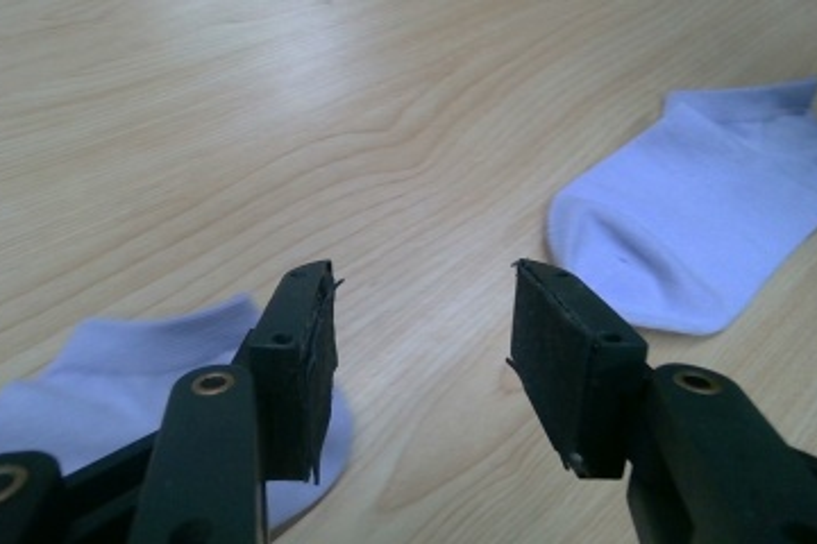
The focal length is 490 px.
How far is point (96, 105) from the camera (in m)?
0.22
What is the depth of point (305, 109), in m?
0.23
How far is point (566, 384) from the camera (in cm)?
7.9
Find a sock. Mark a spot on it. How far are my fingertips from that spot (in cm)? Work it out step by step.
Where the fingertips would meet: at (416, 304), depth: about 11.4 cm
Sock: at (679, 221), depth: about 21.0 cm
Ahead = object depth - fingertip depth = 21.0 - 11.4 = 9.6 cm
Right of the fingertips: about 12.1 cm
Down from the fingertips: about -3.0 cm
Straight-line distance = sqrt(ahead^2 + right^2 + down^2) = sqrt(9.6^2 + 12.1^2 + (-3.0)^2) = 15.7 cm
